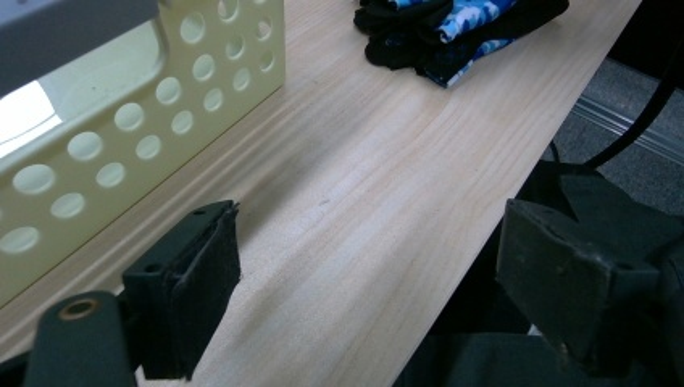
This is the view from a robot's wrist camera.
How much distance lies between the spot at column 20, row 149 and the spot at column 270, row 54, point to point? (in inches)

About 3.6 inches.

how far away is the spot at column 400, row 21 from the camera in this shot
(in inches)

About 7.1 inches.

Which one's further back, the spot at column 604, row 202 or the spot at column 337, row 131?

The spot at column 604, row 202.

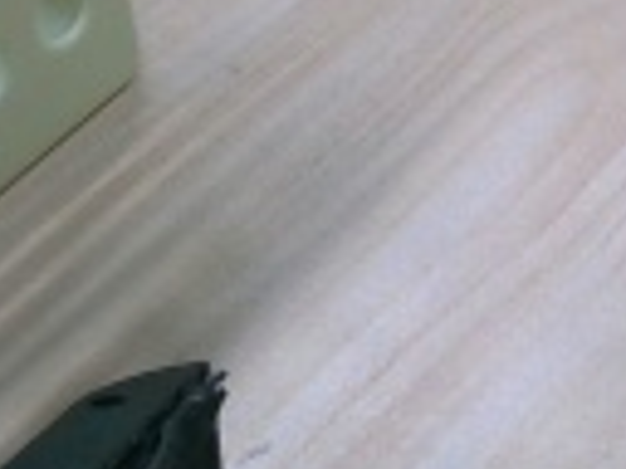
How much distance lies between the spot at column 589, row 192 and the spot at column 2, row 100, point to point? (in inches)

About 3.3 inches.

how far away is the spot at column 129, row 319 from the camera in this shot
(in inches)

About 6.0 inches.

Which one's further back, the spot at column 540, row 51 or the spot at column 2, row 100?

The spot at column 540, row 51.

